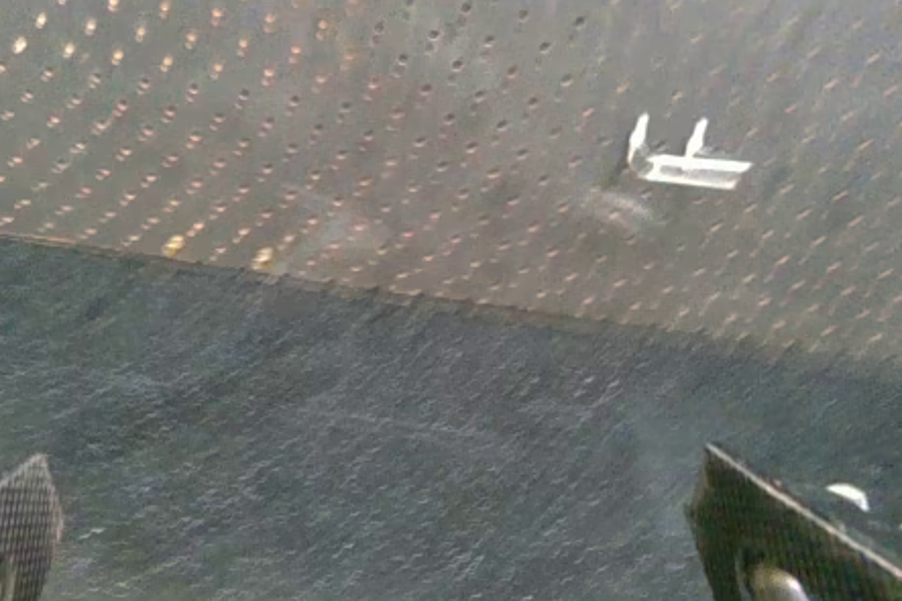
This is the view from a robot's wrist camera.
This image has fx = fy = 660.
### If I push the hook @ column 681, row 164 from its left side, will it move toward the centre or away from the centre of the photo?
(A) away from the centre (B) toward the centre
A

### Is there more horizontal room between the hook @ column 681, row 164 and the left edge of the photo than between it and the right edge?
(A) no (B) yes
B

